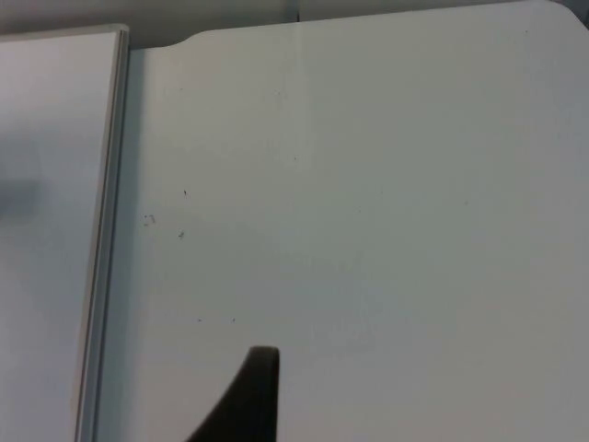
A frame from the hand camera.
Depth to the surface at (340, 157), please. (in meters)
0.553 m.
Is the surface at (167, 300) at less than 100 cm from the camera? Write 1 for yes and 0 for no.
1
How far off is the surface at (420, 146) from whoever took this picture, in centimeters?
55.8 cm.
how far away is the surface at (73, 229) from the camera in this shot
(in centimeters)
49.9 cm.
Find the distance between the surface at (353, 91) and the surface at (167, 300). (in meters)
0.316 m.
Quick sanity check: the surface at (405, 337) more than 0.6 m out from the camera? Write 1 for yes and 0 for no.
0
